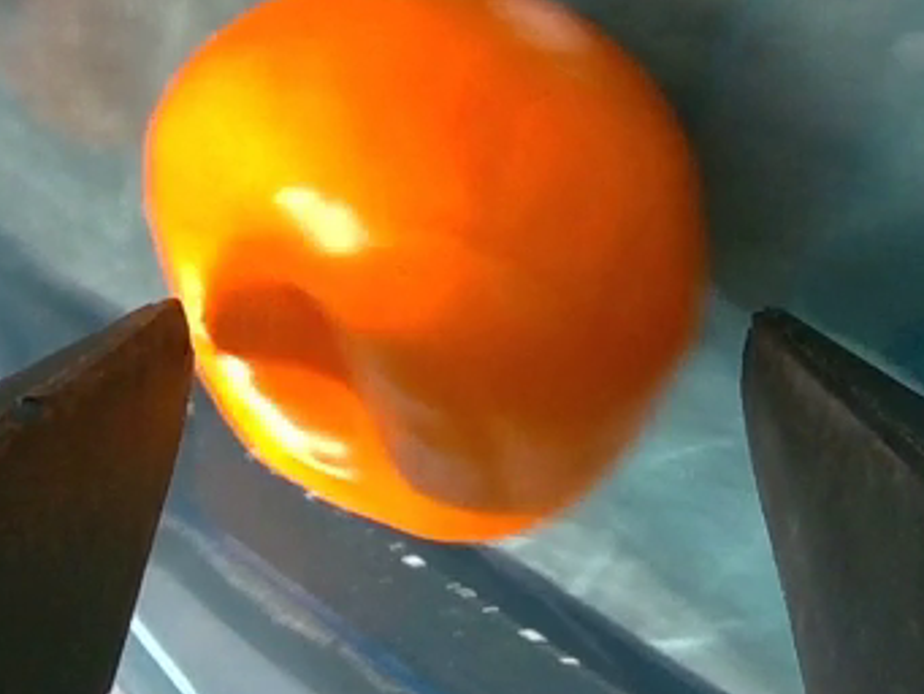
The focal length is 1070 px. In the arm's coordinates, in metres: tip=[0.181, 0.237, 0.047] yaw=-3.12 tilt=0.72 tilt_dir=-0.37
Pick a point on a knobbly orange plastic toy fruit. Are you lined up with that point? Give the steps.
Knobbly orange plastic toy fruit: pixel (426, 196)
Spot straight below the gripper: (460, 329)
Gap right in the picture ≈ 0.008 m (measured parallel to the ground, though from here the point appears left of the landing spot)
Gap up in the picture ≈ 0.034 m
Picture right, in the arm's axes = (cos(yaw), sin(yaw)) = (cos(-3.12), sin(-3.12)) = (-1.000, -0.022)
Picture up, in the arm's axes = (-sin(yaw), cos(yaw)) = (0.022, -1.000)
Move = gap right * picture right + gap up * picture up = 0.008 * (-1.000, -0.022) + 0.034 * (0.022, -1.000) = (-0.007, -0.034) m
Goal = tip + move = (0.181, 0.237) + (-0.007, -0.034) = (0.174, 0.203) m
Distance to move = sqrt((-0.007)^2 + (-0.034)^2) = 0.035 m
Lined up (within 0.02 m)? 0.035 >= 0.02, so no
